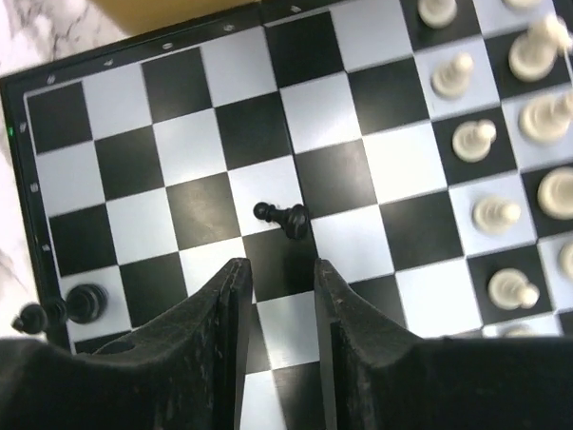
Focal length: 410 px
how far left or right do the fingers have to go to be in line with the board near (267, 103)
Left 0.8 centimeters.
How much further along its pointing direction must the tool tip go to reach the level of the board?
8.3 centimeters.
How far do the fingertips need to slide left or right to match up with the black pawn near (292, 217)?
Right 0.4 centimeters.
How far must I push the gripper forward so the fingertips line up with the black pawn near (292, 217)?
3.9 centimeters.
